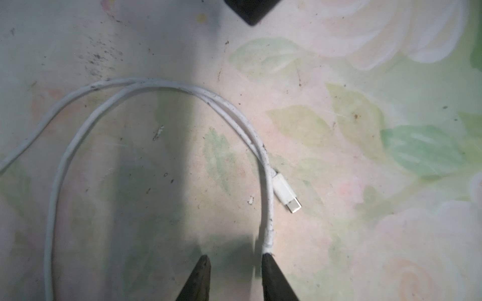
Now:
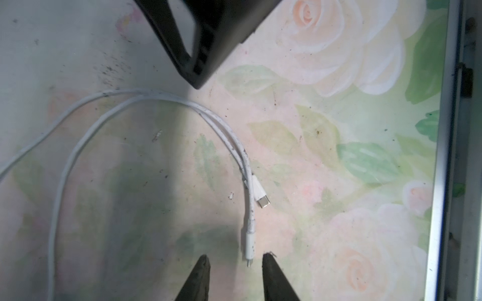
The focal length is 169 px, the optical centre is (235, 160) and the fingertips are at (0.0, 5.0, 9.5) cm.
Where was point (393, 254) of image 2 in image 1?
[458, 263]
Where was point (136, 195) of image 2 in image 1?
[138, 204]
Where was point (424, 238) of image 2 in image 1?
out of view
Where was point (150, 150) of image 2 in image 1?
[151, 150]
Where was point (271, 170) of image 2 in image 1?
[299, 166]
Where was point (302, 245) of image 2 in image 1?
[341, 256]
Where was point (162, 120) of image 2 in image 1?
[163, 114]
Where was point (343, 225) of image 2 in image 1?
[393, 230]
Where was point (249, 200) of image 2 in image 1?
[268, 205]
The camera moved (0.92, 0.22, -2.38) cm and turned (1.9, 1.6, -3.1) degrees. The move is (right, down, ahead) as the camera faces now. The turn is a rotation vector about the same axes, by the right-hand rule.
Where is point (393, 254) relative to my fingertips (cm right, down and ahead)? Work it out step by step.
Match in image 1: (458, 263)
Lens distortion: small
With the camera's turn undone = (458, 263) rotated by (-1.9, -1.6, 3.1) degrees = (444, 279)
Shift in x = 444 - 393 = 51 px
Pixels from centre = 444 - 235 = 209 px
Depth = (focal length × move right - pixels from centre × move ahead) / shift = (169 × 0.92 - 209 × (-2.38)) / 51 = (155.48 - (-497.42)) / 51 = 652.9 / 51 = 12.8 cm
Right of the camera ≈ 12.0 cm
Down from the camera ≈ 6.6 cm
From the fingertips = (right, down, depth) - fingertips = (12.0, 6.6, 12.8) - (0.0, 5.0, 9.5) = (12.0, 1.6, 3.3) cm
Between the fingers? no
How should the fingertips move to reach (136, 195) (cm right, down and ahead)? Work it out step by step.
Match in image 1: (138, 204)
Lens distortion: small
With the camera's turn undone = (138, 204) rotated by (-1.9, -1.6, 3.1) degrees = (128, 205)
Shift in y = 205 - 195 = 10 px
Pixels from centre = 205 - 160 = 45 px
Depth = (focal length × move down - pixels from centre × move ahead) / shift = (169 × 0.22 - 45 × (-2.38)) / 10 = (37.18 - (-107.1)) / 10 = 144.28 / 10 = 14.4 cm
Right of the camera ≈ -8.5 cm
Down from the camera ≈ 2.7 cm
From the fingertips = (right, down, depth) - fingertips = (-8.5, 2.7, 14.4) - (0.0, 5.0, 9.5) = (-8.5, -2.3, 4.9) cm
Between the fingers? no
